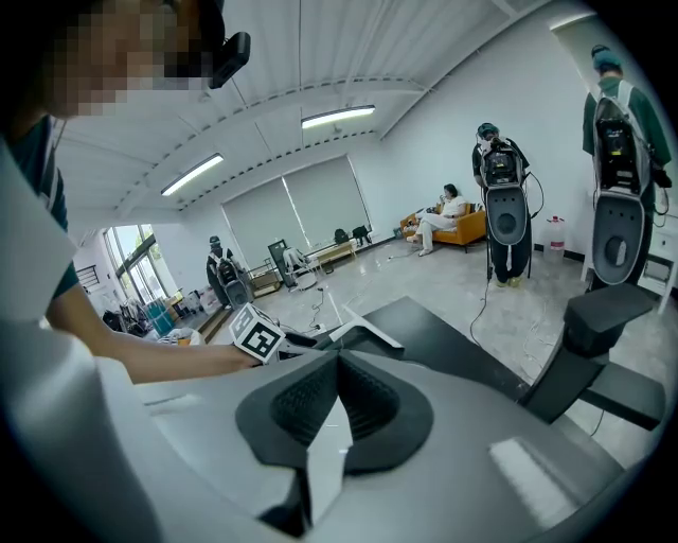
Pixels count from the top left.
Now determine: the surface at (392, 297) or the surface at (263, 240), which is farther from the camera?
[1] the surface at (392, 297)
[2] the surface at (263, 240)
2
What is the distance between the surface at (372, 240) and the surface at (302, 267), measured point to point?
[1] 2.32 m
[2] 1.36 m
1
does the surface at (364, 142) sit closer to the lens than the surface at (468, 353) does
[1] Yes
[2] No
2
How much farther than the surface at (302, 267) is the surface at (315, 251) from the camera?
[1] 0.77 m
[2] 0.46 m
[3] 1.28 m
3
